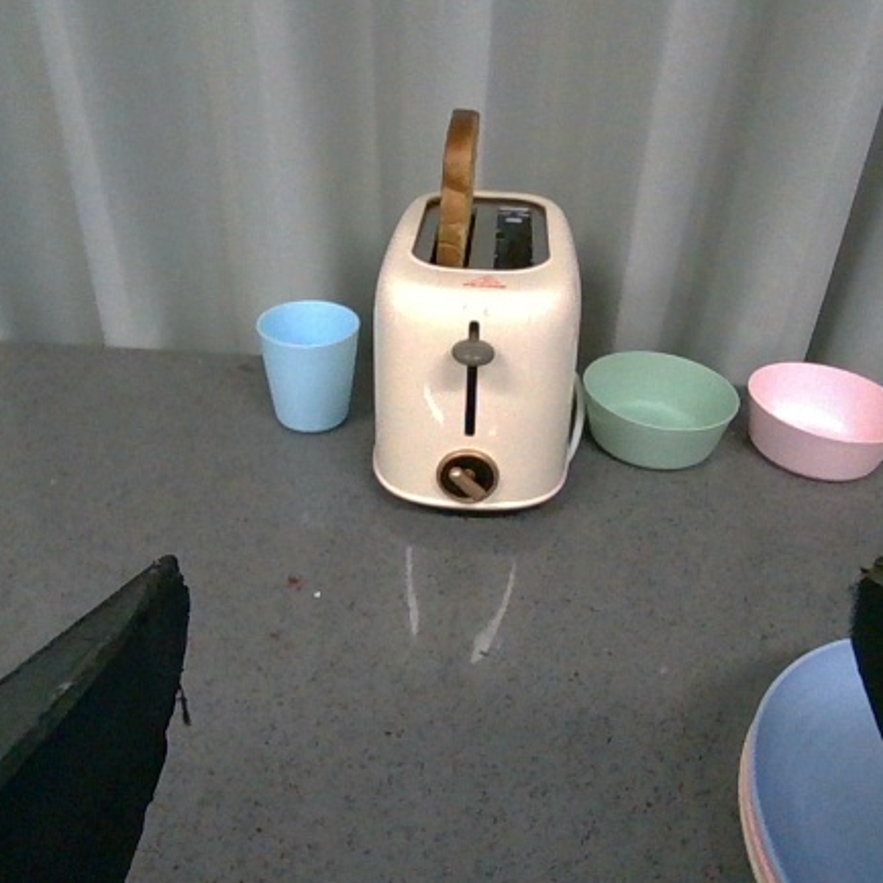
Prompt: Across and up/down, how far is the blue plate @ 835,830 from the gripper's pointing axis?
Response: right by 6.6 inches, down by 10.7 inches

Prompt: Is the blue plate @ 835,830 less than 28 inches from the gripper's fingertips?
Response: yes

